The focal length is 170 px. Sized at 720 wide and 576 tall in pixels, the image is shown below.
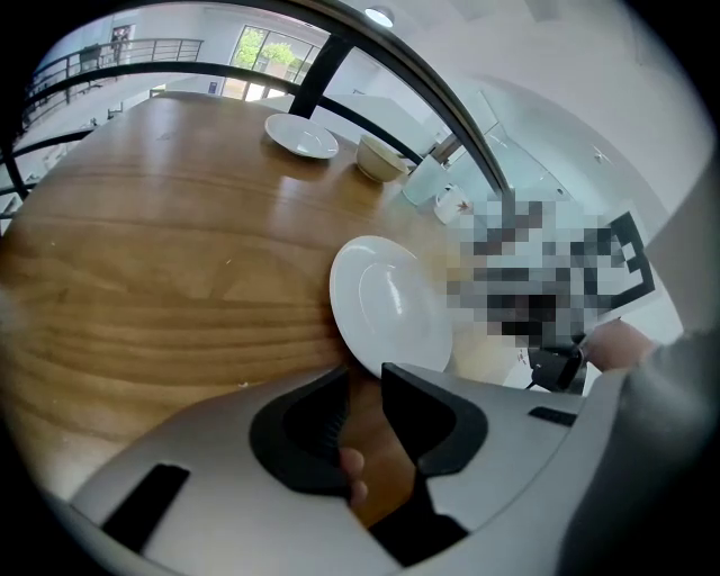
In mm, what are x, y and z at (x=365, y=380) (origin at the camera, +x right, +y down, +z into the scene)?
(1, 68, 114)

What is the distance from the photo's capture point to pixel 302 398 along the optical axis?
6.1 cm

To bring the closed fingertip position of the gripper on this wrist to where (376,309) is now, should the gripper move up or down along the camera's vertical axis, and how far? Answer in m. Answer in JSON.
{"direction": "up", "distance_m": 0.033}

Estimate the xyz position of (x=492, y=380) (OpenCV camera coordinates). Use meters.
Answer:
(0.212, 0.156, 0.220)

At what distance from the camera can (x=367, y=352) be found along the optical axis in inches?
4.52

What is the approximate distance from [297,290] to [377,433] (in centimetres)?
11.8

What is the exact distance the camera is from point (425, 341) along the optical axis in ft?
0.523

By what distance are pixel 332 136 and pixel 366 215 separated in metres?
0.196

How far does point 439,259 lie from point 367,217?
0.517 feet

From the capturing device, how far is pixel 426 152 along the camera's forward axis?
184.1cm

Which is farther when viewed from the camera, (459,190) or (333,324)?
(459,190)

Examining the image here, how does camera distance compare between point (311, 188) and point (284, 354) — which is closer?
point (284, 354)

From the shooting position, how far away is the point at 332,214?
177mm

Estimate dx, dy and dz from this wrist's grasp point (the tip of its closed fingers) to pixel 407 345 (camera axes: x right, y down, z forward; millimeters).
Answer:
(32, 0, 35)

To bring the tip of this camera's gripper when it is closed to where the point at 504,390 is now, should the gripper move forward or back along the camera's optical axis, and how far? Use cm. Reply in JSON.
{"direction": "back", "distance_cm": 5.8}

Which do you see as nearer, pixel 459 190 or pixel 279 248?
pixel 279 248

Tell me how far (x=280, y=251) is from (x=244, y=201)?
0.060 metres

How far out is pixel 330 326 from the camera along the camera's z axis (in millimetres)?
118

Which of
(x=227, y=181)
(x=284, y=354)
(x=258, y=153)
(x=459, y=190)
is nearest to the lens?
(x=284, y=354)

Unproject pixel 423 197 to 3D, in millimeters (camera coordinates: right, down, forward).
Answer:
(136, -202, 348)

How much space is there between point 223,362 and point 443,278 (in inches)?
11.37

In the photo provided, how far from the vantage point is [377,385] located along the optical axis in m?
0.117

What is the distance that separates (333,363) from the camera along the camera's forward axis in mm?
107

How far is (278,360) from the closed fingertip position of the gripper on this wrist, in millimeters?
62

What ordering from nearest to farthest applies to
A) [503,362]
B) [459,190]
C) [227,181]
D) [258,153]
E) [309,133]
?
[227,181], [258,153], [309,133], [503,362], [459,190]

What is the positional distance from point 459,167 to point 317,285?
4487 millimetres

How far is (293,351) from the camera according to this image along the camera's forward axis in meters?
0.097
